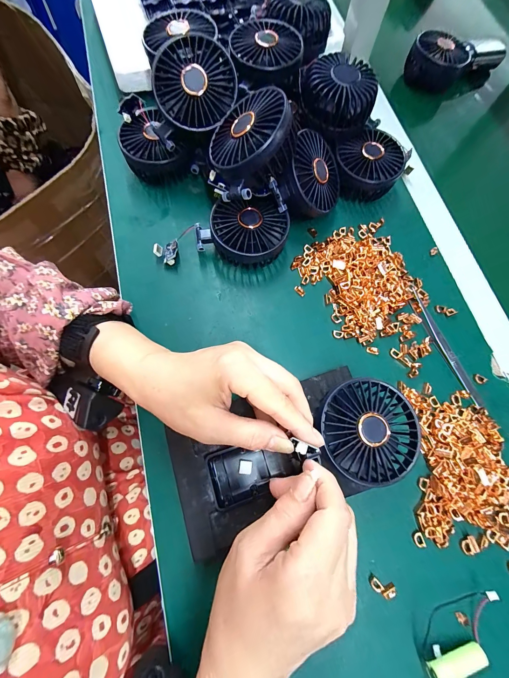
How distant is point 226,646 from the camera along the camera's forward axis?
0.481 ft

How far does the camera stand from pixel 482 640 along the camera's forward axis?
233mm

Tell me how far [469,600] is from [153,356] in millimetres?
346

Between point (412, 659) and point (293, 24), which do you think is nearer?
point (412, 659)

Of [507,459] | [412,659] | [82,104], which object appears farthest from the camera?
[82,104]

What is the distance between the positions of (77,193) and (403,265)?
0.540 metres

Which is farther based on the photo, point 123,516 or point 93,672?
point 123,516

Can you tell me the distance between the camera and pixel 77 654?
17.3cm

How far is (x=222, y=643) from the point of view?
0.149 meters

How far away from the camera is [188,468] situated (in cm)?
24.2

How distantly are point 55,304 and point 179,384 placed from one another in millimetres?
133

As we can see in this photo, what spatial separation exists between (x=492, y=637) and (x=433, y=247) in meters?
0.397

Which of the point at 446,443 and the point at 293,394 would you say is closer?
the point at 293,394

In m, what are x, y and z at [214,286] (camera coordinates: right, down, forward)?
(-0.047, -0.062, 0.317)

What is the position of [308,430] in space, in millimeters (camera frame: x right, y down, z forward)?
(38, 64, 188)

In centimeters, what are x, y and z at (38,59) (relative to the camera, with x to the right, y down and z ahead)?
(-60.5, -78.5, 76.0)

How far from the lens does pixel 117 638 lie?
0.197 meters

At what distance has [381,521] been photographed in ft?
0.858

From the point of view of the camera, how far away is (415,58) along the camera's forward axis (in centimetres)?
44.4

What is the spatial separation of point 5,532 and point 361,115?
50.8 cm

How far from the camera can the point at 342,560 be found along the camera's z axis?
0.495 ft

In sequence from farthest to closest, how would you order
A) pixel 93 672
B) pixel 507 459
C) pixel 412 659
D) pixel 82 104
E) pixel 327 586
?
1. pixel 82 104
2. pixel 507 459
3. pixel 412 659
4. pixel 93 672
5. pixel 327 586

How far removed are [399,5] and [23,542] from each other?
7.214 feet
